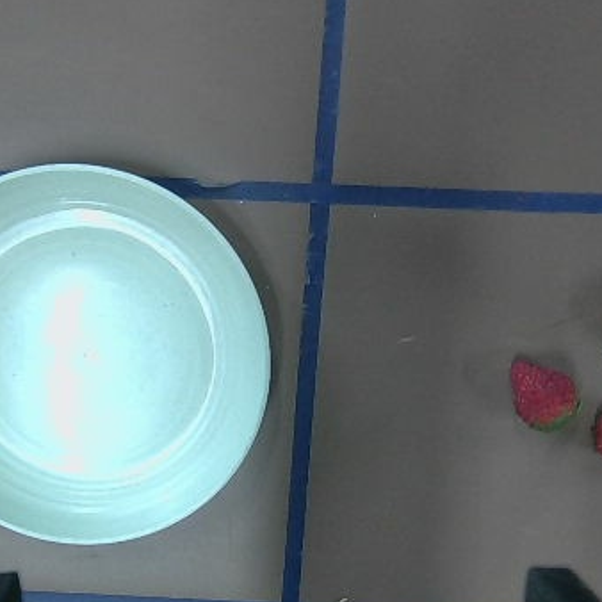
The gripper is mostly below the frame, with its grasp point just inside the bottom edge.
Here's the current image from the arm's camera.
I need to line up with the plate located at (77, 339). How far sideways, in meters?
left: 0.088 metres
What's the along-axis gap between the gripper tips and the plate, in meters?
0.281 metres
